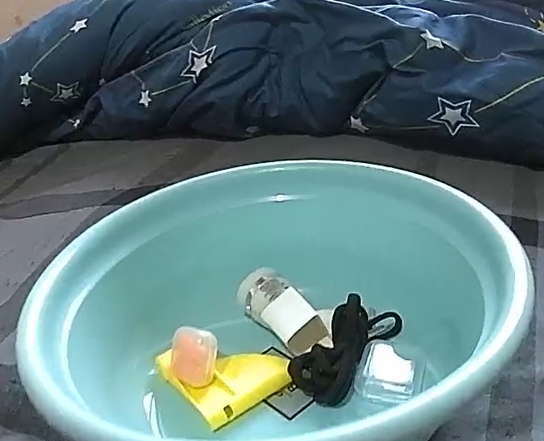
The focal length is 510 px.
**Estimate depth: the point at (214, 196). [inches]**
14.8 inches

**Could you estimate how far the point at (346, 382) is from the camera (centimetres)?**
27.8 centimetres

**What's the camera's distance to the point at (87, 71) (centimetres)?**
77.3 centimetres

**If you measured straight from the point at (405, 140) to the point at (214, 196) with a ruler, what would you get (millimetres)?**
332 millimetres

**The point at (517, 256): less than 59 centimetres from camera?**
yes

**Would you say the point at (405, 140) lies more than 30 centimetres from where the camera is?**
yes

